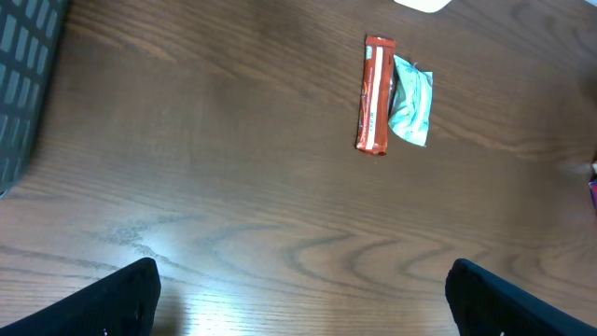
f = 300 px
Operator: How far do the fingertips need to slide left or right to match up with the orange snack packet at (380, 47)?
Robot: Right: 11.9 cm.
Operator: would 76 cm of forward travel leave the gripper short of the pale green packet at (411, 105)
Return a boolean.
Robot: False
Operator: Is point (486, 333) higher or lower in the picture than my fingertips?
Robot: Lower.
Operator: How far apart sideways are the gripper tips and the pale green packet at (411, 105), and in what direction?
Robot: Right: 16.6 cm.
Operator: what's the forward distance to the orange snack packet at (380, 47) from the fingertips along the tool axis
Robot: 41.8 cm.
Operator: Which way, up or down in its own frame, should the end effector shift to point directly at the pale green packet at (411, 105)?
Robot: Down.
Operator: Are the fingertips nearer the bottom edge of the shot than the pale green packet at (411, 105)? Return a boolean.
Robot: True.
